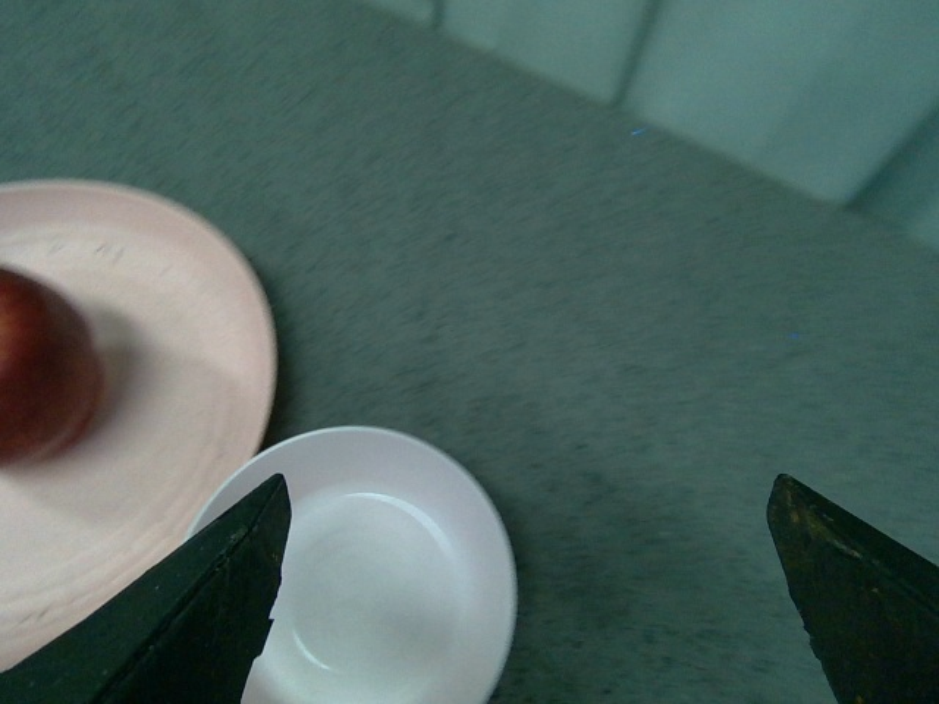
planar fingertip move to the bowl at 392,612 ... Left: 40 millimeters, then down: 141 millimeters.
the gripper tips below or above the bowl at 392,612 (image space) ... Above.
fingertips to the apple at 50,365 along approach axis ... 117 millimeters.
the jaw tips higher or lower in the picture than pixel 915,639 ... Higher.
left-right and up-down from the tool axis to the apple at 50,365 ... Left: 172 millimeters, then down: 46 millimeters.
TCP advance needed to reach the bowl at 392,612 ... 80 millimeters.
